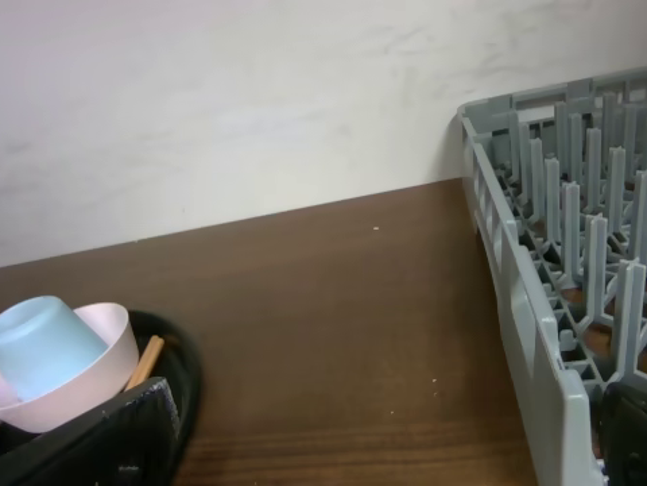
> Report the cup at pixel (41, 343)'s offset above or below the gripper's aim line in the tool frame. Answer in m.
0.130 metres down.
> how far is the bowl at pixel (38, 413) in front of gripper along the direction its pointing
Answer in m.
0.161 metres.
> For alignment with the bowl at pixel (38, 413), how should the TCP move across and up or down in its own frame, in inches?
9.8 inches left; 6.8 inches down.
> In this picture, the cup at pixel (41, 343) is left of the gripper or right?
Left.
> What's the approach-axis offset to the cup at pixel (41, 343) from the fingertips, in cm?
18.6 centimetres.
